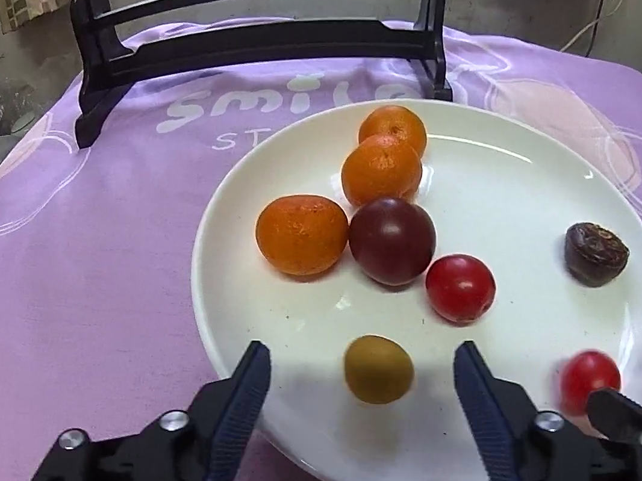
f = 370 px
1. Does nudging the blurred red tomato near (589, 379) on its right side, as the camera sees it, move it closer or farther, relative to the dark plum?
closer
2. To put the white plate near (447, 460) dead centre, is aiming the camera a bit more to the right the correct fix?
yes
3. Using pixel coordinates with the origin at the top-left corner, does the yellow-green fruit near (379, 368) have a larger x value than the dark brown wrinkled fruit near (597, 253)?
no
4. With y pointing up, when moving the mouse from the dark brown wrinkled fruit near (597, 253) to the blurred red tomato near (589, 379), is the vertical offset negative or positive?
negative
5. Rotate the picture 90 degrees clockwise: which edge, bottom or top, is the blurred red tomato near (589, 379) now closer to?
bottom
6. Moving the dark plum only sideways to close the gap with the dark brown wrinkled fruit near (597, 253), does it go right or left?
right
